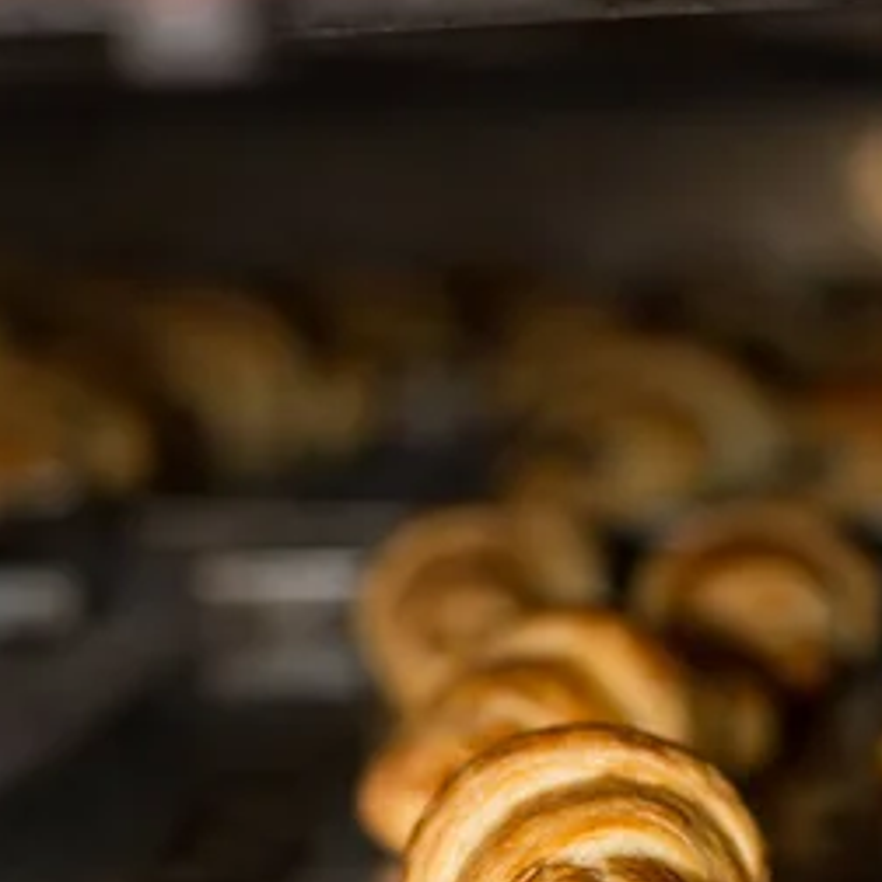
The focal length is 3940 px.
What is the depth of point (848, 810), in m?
0.998
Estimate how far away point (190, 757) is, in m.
1.066
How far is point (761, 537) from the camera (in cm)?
110.4
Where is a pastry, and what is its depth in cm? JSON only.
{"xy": [561, 694], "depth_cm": 95.0}
